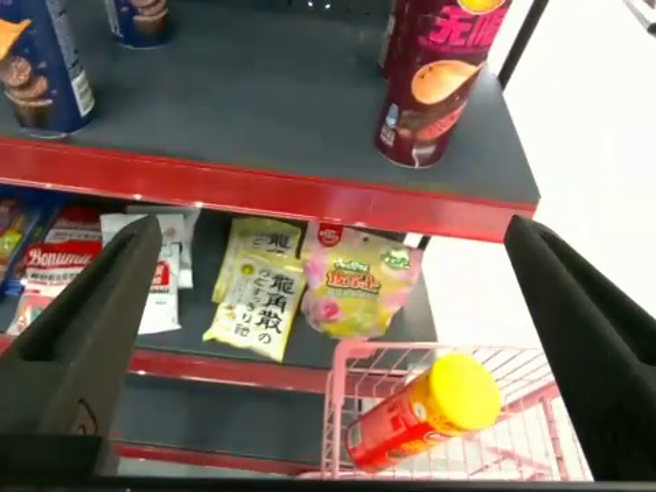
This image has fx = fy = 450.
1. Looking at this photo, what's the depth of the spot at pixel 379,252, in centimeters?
roughly 64.1 centimeters
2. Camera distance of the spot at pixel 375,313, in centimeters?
roughly 69.1 centimeters
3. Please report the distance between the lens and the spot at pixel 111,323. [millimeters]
roughly 90 millimeters
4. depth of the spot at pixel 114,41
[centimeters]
roughly 47.1 centimeters
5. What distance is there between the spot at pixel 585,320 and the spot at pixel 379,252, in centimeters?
roughly 54.9 centimeters
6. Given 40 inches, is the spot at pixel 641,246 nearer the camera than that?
no
